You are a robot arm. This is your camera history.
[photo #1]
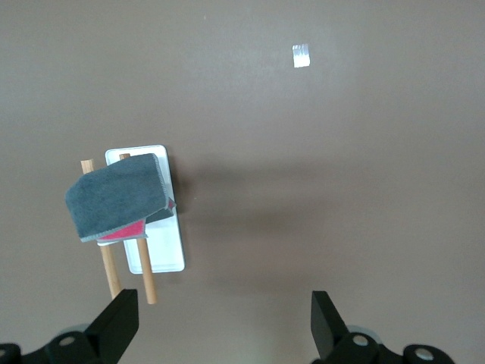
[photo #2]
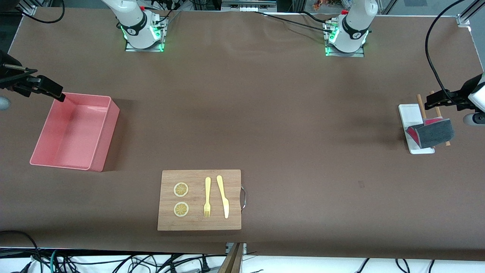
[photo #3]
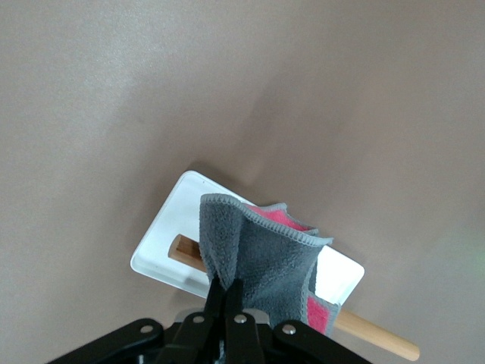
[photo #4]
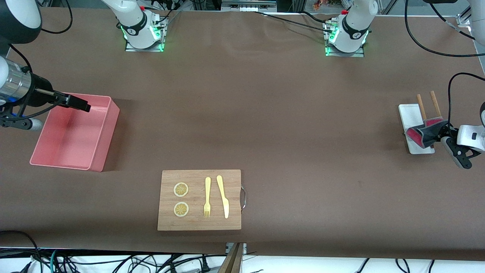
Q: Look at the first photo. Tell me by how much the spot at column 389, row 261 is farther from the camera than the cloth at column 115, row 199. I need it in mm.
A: 161
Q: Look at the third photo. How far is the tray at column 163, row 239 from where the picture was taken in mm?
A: 268
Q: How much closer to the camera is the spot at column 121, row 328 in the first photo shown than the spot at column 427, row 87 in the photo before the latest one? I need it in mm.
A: 176
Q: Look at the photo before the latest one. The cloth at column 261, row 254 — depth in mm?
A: 162
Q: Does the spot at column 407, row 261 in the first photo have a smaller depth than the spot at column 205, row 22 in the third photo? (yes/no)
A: no
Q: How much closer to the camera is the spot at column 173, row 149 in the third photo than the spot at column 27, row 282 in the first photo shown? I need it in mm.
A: 333
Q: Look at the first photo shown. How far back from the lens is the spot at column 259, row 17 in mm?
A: 456
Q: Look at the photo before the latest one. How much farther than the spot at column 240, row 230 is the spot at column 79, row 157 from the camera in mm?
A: 74
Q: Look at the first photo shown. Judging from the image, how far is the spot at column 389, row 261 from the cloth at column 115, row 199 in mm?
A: 492
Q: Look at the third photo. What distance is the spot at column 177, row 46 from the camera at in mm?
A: 233
